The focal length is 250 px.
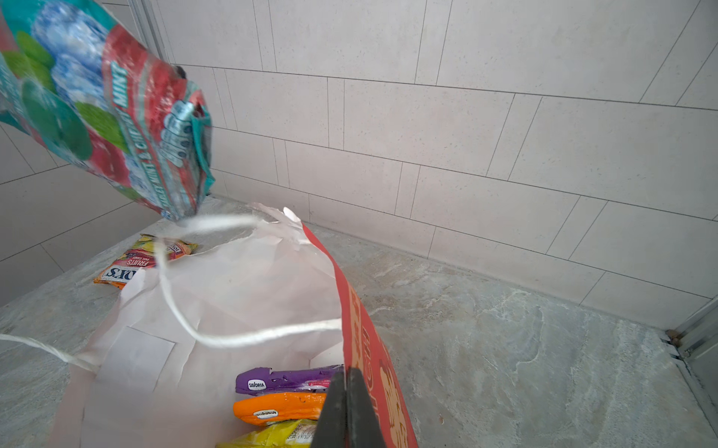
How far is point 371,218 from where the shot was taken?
634mm

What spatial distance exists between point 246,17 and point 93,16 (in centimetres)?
48.2

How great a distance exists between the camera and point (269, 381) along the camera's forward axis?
276mm

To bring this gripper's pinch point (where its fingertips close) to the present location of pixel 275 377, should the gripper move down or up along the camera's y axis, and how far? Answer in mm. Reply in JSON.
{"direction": "down", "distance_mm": 88}

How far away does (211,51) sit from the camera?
1.899ft

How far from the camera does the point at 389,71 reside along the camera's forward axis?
1.485 ft

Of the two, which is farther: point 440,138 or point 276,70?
point 276,70

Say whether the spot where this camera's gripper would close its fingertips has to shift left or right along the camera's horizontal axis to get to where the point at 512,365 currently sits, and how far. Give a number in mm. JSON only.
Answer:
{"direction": "right", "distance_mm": 269}

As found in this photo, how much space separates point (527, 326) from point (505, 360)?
0.093 m

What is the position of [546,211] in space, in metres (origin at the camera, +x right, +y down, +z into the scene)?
(0.369, -0.051, 0.462)

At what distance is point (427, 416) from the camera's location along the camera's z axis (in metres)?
0.346

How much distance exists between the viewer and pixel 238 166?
2.411 feet

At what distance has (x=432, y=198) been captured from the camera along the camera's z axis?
0.541 meters

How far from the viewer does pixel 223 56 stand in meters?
0.573

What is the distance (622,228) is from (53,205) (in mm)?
1112

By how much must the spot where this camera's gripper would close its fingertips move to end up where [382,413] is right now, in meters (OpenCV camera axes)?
(0.016, 0.013, 0.005)

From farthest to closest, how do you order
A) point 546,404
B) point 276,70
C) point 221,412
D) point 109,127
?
point 276,70 > point 546,404 > point 221,412 > point 109,127

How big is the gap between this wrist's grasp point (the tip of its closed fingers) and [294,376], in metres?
0.201

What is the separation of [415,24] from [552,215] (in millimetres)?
393

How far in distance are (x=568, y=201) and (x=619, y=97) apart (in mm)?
151

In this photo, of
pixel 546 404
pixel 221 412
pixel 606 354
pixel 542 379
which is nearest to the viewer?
pixel 221 412

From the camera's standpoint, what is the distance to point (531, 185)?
1.481 feet

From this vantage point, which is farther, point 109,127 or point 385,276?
point 385,276

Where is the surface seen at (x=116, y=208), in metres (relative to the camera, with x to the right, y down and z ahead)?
(-0.593, -0.081, 0.650)

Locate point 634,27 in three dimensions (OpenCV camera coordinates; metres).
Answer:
(0.357, -0.248, 0.314)

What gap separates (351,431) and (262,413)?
23.9cm

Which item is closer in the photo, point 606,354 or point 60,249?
point 606,354
